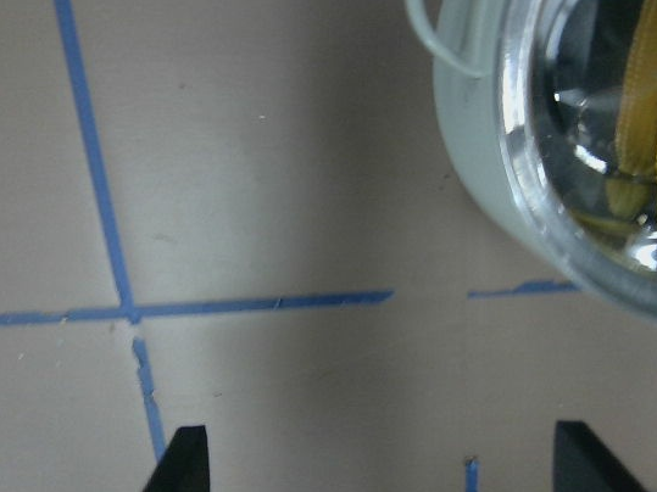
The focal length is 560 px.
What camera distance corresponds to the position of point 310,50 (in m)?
0.363

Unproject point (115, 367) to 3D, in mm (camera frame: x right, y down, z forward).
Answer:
(-165, 94, 441)

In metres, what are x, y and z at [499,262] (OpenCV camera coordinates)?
(0.126, 0.012, 0.415)

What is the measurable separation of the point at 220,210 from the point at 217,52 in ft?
0.348

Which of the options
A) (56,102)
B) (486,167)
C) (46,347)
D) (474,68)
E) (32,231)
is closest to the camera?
(474,68)

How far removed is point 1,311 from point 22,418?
0.096 metres

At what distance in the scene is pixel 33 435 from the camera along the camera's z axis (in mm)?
463

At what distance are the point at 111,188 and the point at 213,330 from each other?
0.422 ft

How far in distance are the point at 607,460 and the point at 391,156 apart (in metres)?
0.286

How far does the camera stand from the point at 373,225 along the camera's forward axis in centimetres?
40.4

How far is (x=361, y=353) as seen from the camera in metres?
0.438

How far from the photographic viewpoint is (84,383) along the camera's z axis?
44.6 centimetres

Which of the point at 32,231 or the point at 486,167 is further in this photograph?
the point at 32,231

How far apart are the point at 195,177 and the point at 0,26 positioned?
5.97 inches

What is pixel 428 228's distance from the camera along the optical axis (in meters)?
0.406

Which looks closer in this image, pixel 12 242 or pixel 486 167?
pixel 486 167

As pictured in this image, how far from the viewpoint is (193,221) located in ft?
1.316

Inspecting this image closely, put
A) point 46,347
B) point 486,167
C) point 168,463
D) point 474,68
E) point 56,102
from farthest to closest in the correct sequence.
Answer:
point 46,347
point 56,102
point 486,167
point 474,68
point 168,463

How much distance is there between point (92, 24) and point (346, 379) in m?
0.309

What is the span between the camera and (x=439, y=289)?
42.1 cm

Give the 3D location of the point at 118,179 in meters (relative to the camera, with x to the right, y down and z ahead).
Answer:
(-0.145, -0.046, 0.390)

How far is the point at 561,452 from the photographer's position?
14.1 centimetres

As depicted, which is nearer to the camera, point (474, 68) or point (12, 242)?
point (474, 68)
